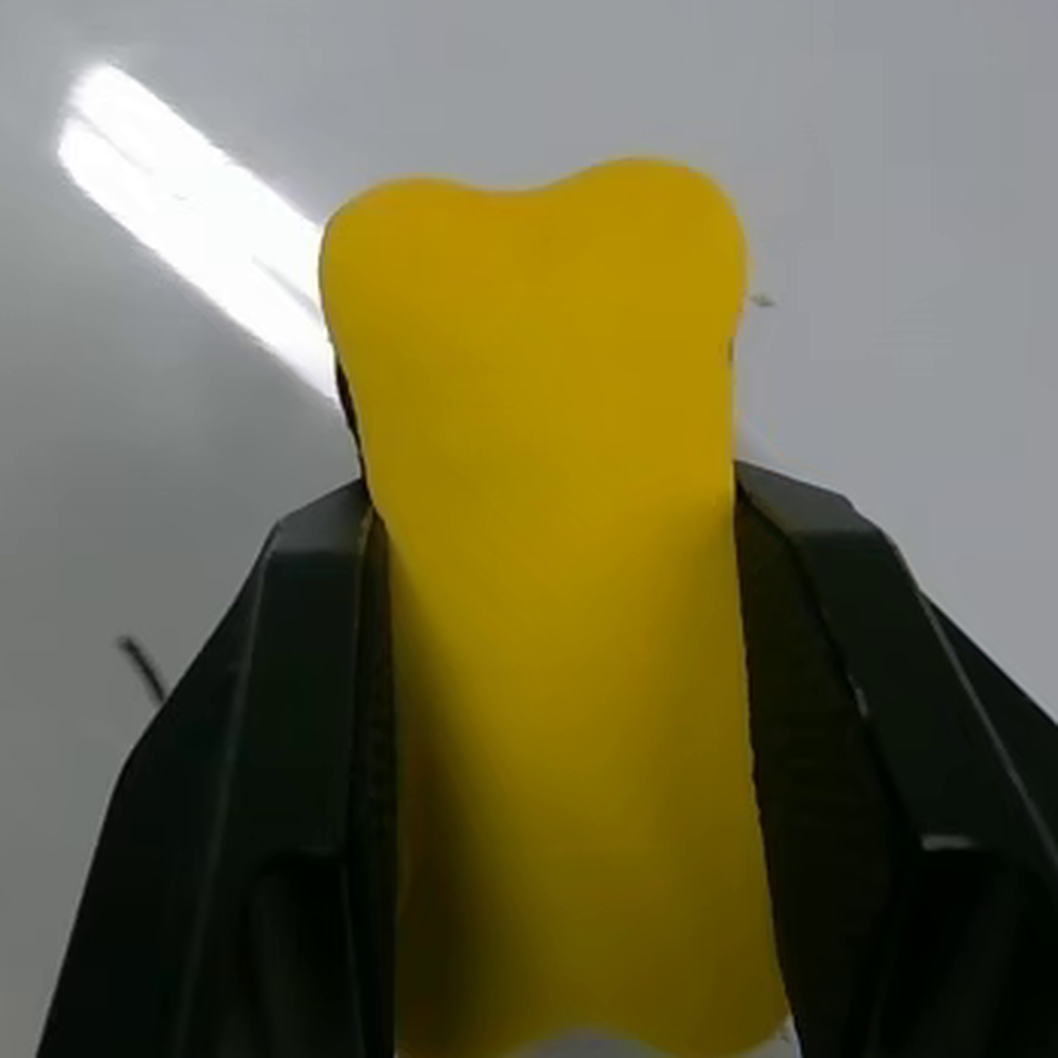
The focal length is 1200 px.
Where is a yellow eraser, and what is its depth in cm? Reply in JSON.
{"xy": [529, 341], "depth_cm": 9.2}
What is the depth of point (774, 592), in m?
0.08
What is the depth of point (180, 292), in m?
0.15
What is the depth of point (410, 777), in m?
0.09
